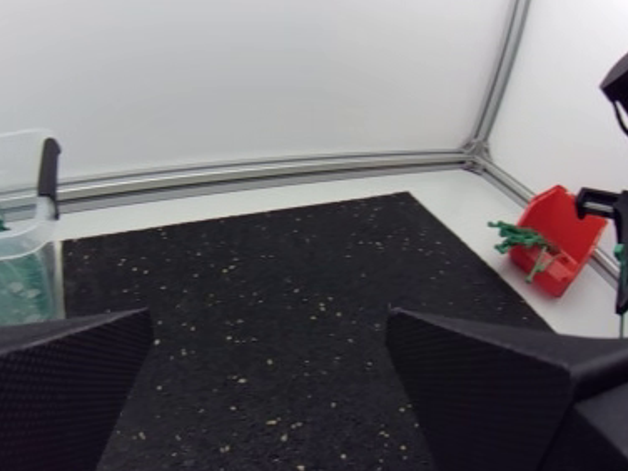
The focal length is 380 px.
Input: what is distance of the spot at pixel (313, 470) to the camera
Output: 11.0 in.
Input: what is distance of the spot at pixel (184, 137) to the camera
Output: 22.1 in.
Input: what is distance of the spot at pixel (353, 166) to the camera
Output: 28.9 in.
Input: what is distance of the spot at pixel (379, 139) to the camera
Output: 31.1 in.
Input: what is distance of the spot at pixel (334, 186) to the camera
Output: 27.5 in.
Input: what is distance of the spot at pixel (351, 383) to the camera
Output: 14.2 in.
Input: Can you tell how far the spot at pixel (465, 27) is from the camera?
Output: 28.2 in.
